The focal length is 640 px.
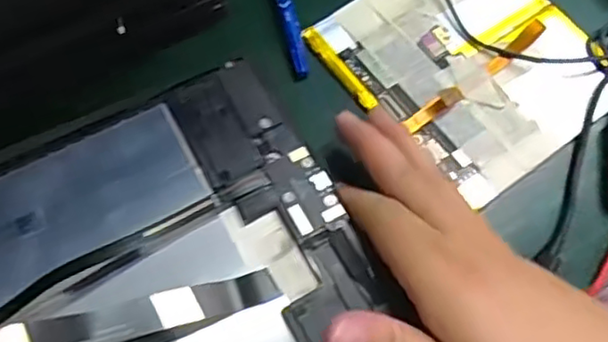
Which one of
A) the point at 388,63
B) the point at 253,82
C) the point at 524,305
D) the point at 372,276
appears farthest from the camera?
the point at 388,63

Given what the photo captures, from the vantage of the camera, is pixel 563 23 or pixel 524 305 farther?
pixel 563 23

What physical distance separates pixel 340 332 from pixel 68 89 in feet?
0.754

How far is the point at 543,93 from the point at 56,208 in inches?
9.50

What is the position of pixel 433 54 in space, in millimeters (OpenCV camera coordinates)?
(69, -62, 334)

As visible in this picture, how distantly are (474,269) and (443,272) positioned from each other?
0.011 meters

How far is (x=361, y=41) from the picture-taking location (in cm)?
33.4

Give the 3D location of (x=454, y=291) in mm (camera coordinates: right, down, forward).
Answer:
(54, 43, 232)

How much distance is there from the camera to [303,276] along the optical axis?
265 mm

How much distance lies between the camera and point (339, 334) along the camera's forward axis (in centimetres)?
22.9

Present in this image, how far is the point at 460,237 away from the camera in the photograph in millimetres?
246

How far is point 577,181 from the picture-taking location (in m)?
0.316

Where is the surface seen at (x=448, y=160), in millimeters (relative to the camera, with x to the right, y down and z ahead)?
(71, -5, 310)

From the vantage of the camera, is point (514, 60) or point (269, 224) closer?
point (269, 224)

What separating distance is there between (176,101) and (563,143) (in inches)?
7.51

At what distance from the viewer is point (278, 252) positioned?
268mm

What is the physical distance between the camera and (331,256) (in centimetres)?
26.8

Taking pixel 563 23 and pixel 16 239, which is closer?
pixel 16 239

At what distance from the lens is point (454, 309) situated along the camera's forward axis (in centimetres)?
22.9

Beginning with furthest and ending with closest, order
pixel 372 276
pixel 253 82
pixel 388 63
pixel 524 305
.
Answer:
pixel 388 63 → pixel 253 82 → pixel 372 276 → pixel 524 305

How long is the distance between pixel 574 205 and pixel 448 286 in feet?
0.375

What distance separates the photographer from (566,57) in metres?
0.337

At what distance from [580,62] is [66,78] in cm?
28.6
